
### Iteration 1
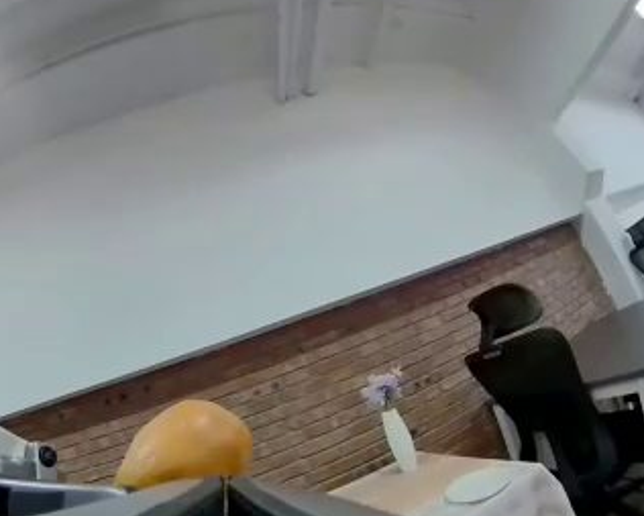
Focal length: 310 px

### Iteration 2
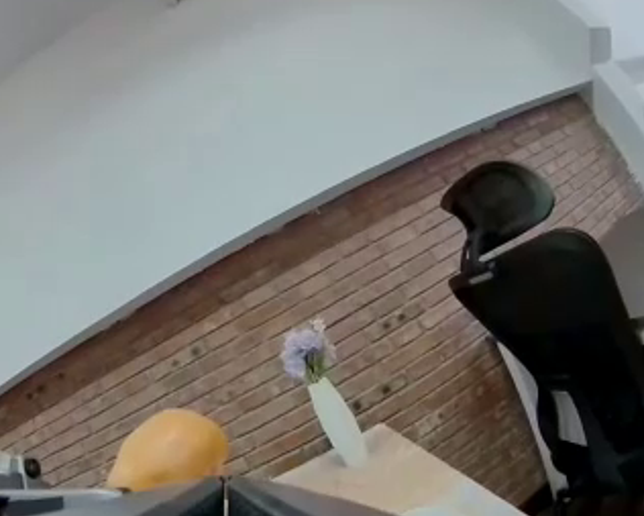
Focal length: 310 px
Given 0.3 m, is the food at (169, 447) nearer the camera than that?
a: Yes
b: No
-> a: Yes
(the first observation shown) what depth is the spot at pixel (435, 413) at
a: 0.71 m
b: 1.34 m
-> b: 1.34 m
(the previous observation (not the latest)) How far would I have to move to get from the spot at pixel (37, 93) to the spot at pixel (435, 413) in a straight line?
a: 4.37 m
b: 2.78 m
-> b: 2.78 m
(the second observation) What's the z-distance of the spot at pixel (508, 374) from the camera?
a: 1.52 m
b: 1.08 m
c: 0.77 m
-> b: 1.08 m
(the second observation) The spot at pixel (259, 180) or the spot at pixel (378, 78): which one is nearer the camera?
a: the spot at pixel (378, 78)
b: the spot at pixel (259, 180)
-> b: the spot at pixel (259, 180)
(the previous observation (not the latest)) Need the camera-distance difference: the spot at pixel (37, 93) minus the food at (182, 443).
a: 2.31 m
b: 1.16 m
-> b: 1.16 m
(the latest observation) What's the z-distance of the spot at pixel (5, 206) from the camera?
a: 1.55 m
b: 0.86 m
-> b: 0.86 m
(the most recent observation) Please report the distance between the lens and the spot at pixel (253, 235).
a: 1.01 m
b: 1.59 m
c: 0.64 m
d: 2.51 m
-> a: 1.01 m
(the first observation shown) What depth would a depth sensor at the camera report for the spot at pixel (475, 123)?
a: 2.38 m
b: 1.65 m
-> a: 2.38 m
